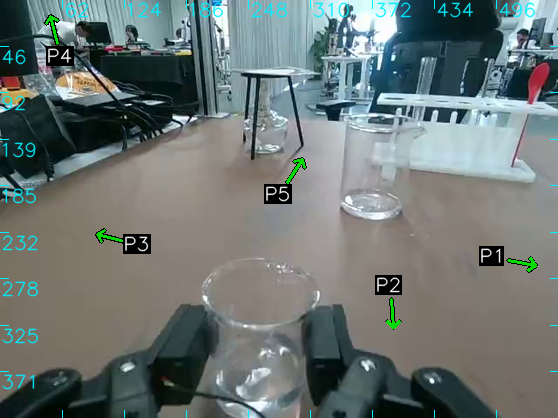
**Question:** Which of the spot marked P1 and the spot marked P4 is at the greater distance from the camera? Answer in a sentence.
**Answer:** As for the spot marked P1 and the spot marked P4, the farther away is the spot marked P4.

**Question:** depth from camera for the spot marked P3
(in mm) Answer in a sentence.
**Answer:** From the viewpoint of this photo, the spot marked P3 is 334 mm away.

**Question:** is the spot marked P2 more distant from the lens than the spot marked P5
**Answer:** no

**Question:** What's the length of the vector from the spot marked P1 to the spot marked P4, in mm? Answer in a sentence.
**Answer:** The spot marked P4 lies at a distance from the spot marked P1 of about 5859 mm.

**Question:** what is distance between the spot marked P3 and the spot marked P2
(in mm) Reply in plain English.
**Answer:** Straight-line distance, the spot marked P3 to the spot marked P2: 286 mm.

